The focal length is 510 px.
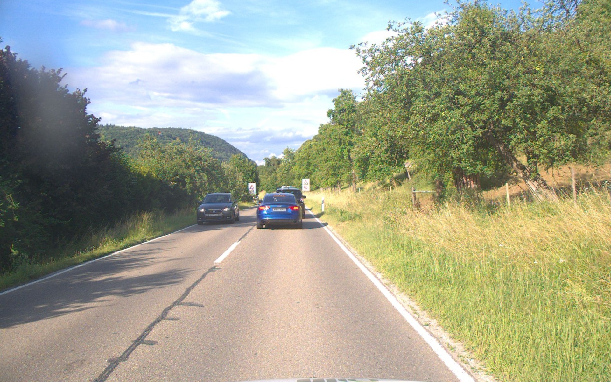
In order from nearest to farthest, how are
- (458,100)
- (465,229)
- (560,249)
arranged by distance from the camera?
(560,249), (465,229), (458,100)

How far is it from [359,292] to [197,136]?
41754mm

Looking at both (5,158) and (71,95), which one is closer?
(5,158)

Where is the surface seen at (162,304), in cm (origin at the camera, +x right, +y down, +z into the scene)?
(-195, 147, 677)

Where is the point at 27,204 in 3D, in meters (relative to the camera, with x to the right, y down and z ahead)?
(-9.61, 0.53, 17.44)

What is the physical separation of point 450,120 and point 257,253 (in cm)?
582

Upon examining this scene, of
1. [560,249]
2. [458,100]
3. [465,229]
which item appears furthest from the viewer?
[458,100]

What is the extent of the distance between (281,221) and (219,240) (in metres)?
4.19

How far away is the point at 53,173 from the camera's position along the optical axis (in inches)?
705

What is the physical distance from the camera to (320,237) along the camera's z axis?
1695cm

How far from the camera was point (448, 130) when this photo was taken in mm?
12481

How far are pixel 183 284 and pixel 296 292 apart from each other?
1977 mm

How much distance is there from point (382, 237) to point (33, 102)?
503 inches

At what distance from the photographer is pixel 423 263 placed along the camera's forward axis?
937 centimetres

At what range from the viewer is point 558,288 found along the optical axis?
6246mm

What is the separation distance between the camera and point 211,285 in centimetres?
821

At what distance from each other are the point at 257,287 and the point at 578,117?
12.4 metres

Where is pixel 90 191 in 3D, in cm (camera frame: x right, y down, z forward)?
(-871, 15, 2038)

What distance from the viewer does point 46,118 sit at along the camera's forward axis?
18105 mm

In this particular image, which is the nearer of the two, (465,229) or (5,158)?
(465,229)

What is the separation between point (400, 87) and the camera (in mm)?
13592

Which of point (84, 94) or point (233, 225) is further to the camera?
point (233, 225)

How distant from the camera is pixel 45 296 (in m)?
7.67
